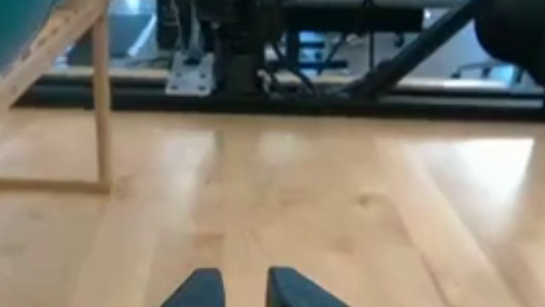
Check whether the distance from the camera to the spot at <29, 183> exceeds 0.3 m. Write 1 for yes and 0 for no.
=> 1
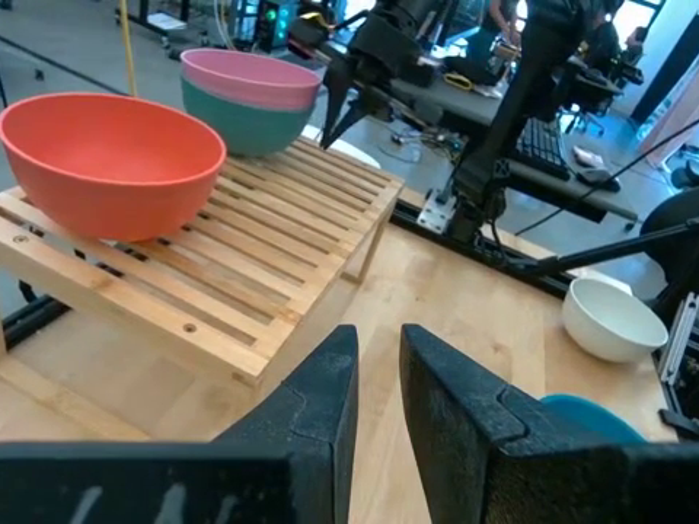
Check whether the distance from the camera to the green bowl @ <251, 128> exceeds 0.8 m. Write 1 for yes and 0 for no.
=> 0
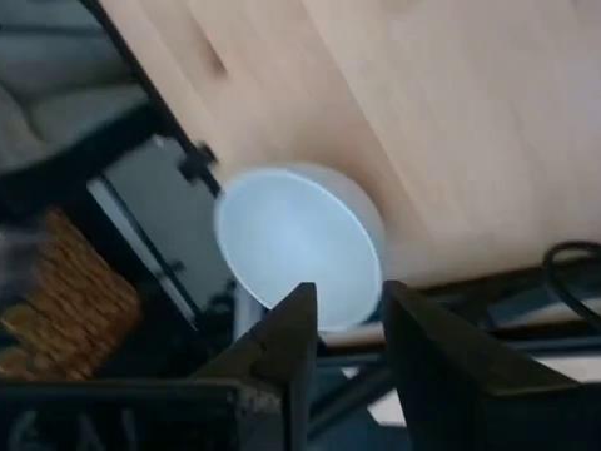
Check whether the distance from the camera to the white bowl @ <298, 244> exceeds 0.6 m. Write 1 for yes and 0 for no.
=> 0
